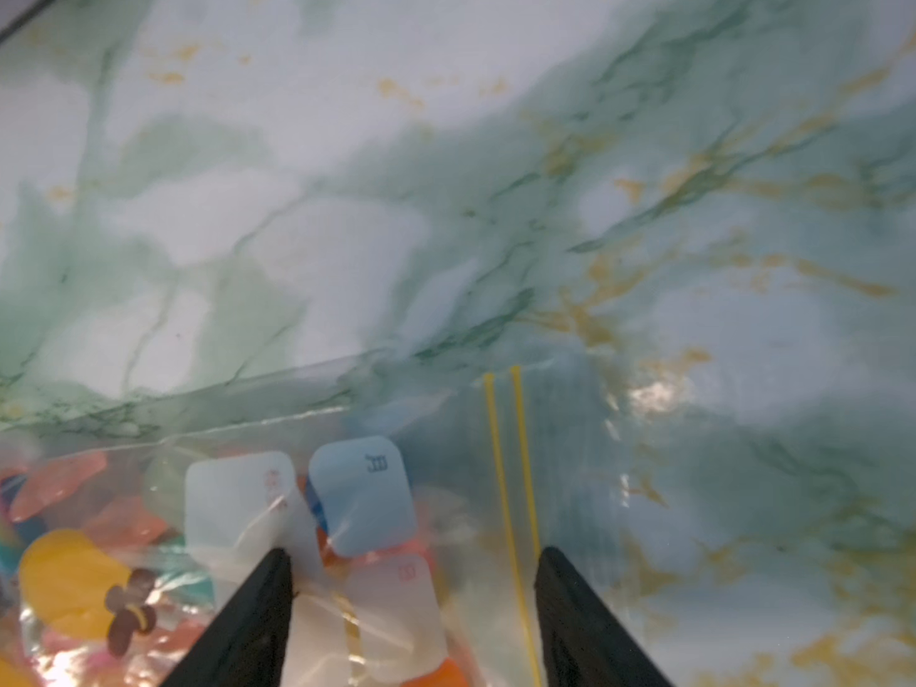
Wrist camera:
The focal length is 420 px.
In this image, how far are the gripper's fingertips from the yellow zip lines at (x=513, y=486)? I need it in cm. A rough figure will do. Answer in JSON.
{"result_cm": 3}

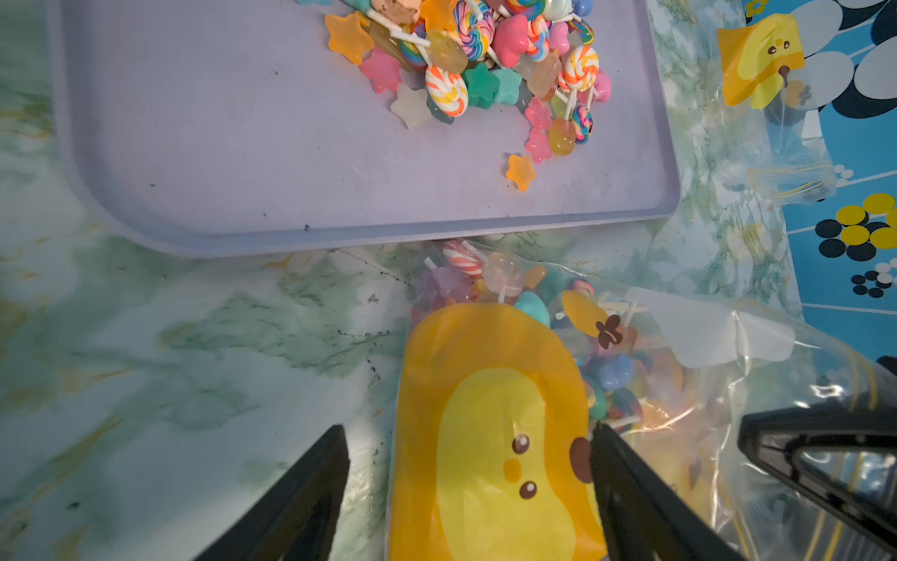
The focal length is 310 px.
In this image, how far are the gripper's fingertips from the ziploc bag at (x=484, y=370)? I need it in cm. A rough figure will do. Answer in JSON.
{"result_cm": 4}

